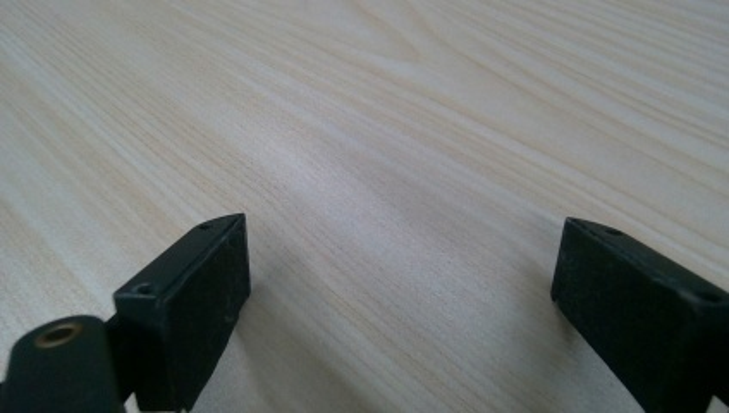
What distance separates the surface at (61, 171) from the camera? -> 4.7 inches
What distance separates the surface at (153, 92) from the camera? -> 5.4 inches
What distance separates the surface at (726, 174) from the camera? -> 4.7 inches
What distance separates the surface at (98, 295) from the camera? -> 4.0 inches
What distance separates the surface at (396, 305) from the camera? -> 3.9 inches
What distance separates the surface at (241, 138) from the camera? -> 5.0 inches
